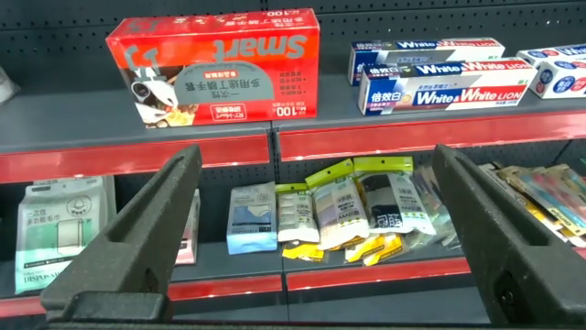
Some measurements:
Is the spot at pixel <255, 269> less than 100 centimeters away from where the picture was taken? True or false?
true
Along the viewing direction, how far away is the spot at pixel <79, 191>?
About 70.5 centimeters from the camera.
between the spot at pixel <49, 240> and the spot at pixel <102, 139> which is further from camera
That would be the spot at pixel <49, 240>.
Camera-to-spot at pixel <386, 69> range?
It's 40.3 centimeters away.
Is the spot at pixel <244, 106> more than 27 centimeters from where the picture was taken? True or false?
true
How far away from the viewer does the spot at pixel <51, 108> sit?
The camera is 44.6 centimeters from the spot at pixel <51, 108>.
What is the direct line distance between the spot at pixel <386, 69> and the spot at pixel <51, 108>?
~49.7 centimeters
